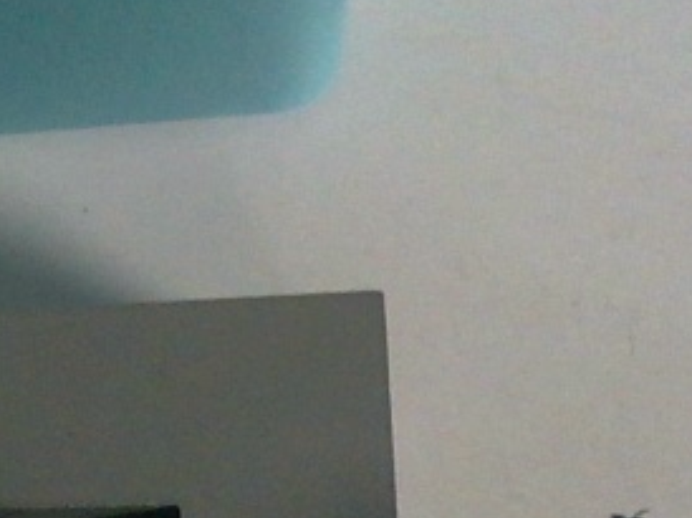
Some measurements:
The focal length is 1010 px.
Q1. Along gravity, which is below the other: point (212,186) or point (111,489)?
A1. Point (212,186)

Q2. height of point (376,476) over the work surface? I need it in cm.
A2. 8.4 cm

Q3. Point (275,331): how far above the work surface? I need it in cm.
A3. 8.3 cm

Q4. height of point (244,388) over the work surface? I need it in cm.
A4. 8.4 cm

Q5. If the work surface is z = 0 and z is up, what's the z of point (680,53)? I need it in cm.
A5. 0.0 cm

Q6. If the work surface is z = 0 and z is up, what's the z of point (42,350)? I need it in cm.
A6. 8.4 cm

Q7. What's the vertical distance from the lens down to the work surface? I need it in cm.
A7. 17.9 cm

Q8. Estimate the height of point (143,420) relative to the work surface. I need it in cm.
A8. 8.4 cm

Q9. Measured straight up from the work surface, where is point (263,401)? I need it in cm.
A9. 8.4 cm

